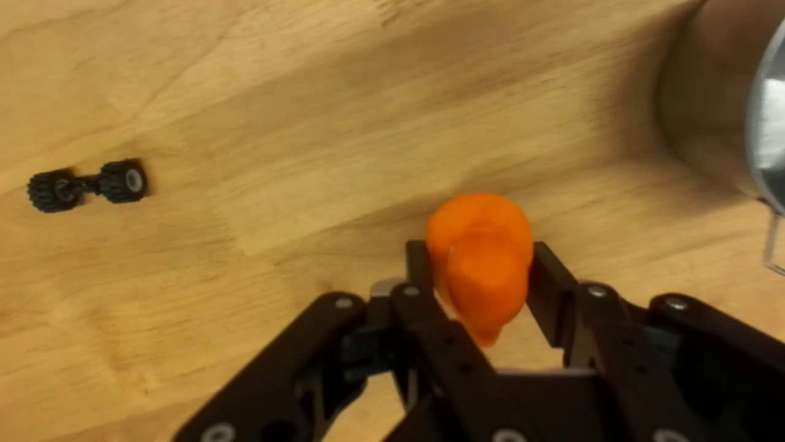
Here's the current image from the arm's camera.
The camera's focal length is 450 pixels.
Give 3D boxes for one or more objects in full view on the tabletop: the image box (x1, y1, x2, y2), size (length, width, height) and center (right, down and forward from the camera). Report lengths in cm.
black toy wheel axle: [28, 159, 148, 213]; [5.1, 2.0, 2.0]; [-15.1, -1.9, 22.8] cm

